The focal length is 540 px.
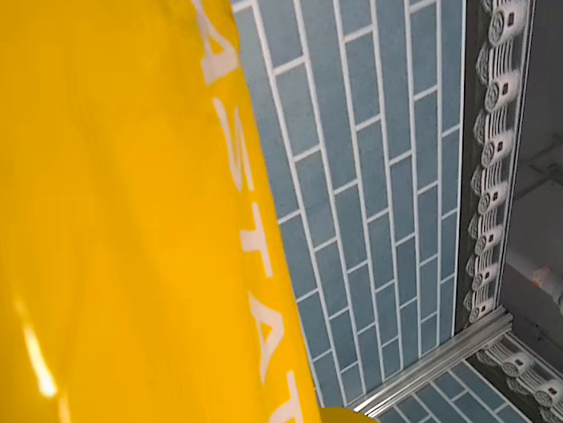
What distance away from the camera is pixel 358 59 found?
0.61 m

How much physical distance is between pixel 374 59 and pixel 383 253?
0.26 m

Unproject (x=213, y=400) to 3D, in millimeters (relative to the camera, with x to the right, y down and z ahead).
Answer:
(-11, 28, 81)

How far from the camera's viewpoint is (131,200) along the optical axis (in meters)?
0.08

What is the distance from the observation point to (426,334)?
0.94 meters

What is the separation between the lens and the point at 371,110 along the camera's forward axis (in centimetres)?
65.1

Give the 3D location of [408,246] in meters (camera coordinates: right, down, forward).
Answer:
(0.190, 0.056, 0.797)

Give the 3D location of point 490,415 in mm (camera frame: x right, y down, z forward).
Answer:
(363, 330, 855)

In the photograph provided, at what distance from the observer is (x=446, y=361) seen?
95.3cm

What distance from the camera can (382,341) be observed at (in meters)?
0.87

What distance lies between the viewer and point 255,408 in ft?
0.30

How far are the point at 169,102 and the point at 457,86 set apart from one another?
661 millimetres

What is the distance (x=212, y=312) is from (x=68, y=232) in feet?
0.10

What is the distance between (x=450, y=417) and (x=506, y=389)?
0.11 m

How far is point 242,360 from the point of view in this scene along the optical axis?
0.09m

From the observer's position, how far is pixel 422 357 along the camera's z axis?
958mm
